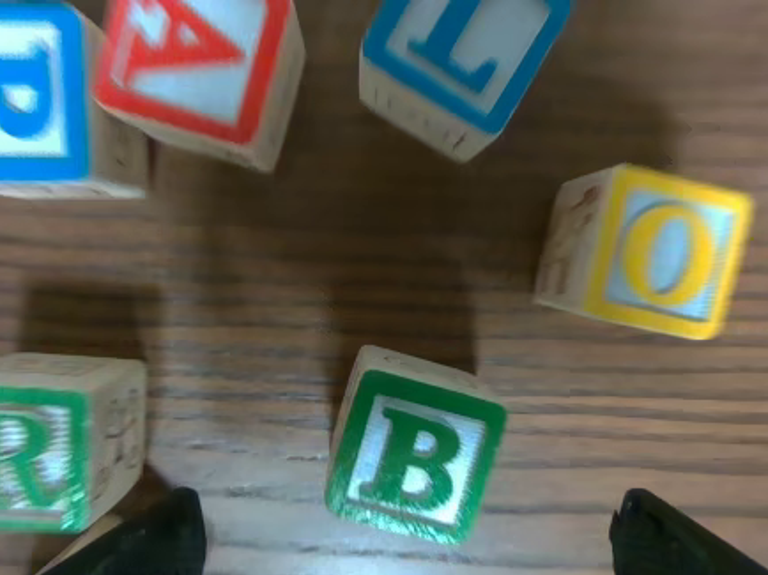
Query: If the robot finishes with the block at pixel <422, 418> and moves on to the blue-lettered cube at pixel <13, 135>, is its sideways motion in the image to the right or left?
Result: left
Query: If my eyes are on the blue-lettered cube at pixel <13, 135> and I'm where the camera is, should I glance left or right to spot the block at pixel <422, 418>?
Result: right
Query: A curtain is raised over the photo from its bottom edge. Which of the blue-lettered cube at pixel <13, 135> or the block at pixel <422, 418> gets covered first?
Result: the block
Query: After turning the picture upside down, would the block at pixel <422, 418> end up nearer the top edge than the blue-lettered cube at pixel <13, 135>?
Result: yes
